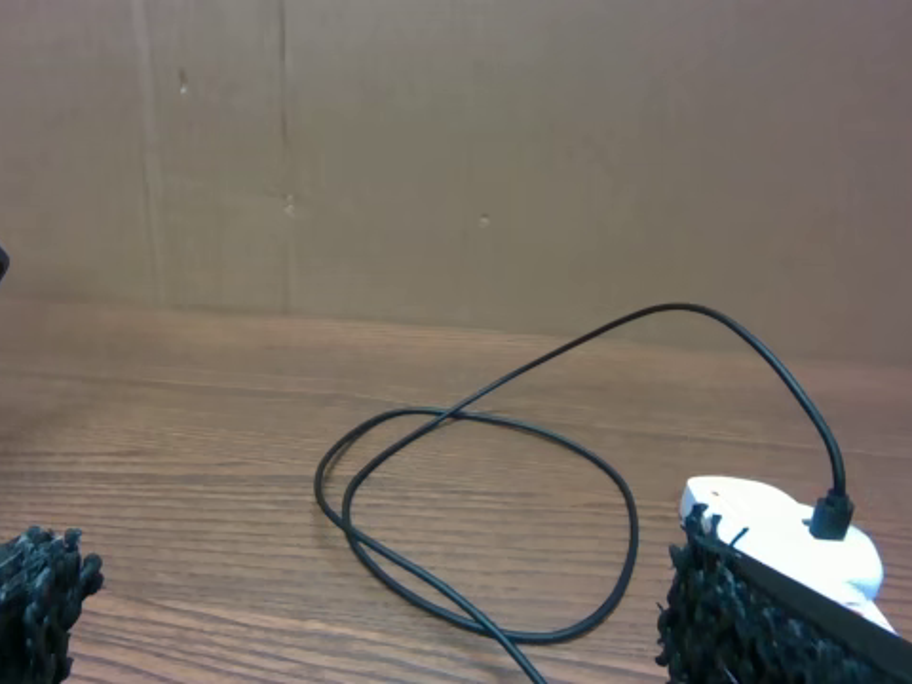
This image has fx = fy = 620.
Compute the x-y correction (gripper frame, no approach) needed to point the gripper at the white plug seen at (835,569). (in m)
0.202 right / 0.135 down
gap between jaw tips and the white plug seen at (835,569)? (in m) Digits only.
0.278
